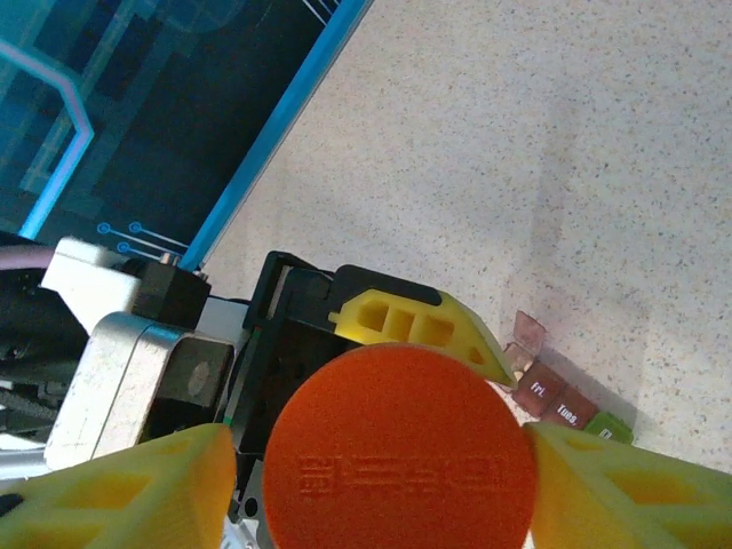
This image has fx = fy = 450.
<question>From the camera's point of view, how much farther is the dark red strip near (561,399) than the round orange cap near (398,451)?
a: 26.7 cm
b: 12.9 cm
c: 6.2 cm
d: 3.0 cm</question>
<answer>a</answer>
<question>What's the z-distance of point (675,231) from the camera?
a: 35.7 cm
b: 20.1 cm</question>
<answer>a</answer>
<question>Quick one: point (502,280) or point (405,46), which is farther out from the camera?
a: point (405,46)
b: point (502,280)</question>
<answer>a</answer>
